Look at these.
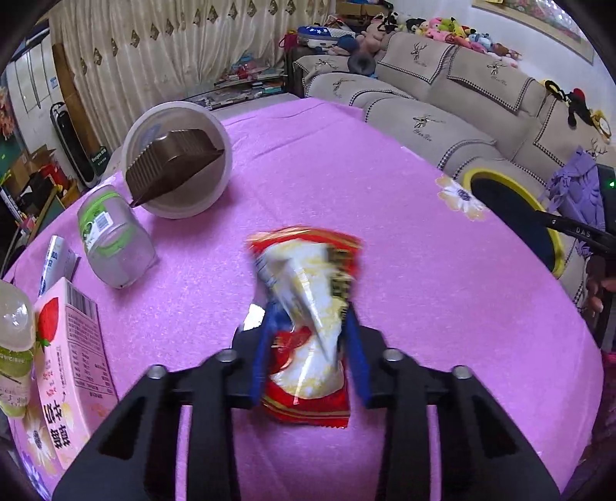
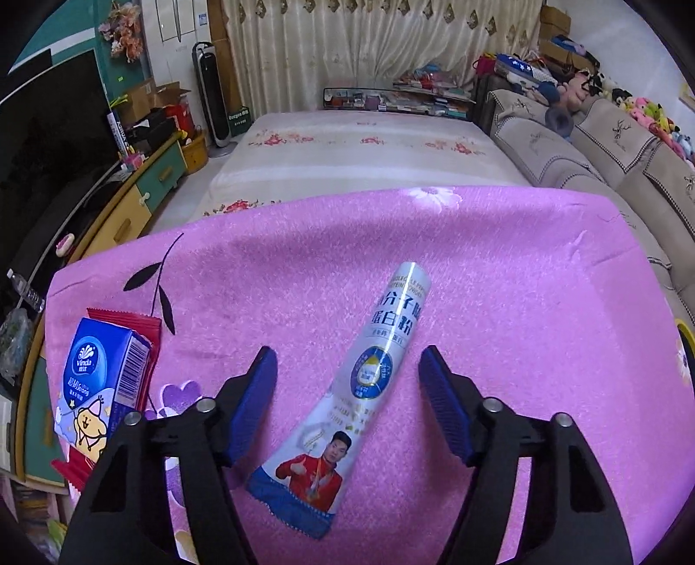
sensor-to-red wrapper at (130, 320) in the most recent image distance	0.105 meters
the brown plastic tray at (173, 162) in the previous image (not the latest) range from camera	0.125 meters
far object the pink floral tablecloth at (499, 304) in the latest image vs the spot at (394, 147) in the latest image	The spot at (394, 147) in the latest image
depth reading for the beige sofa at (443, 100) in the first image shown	1.121 meters
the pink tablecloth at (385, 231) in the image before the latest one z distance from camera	0.162 meters
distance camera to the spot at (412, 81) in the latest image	1.756 meters
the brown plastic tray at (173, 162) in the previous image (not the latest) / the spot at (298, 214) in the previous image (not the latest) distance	0.095 meters
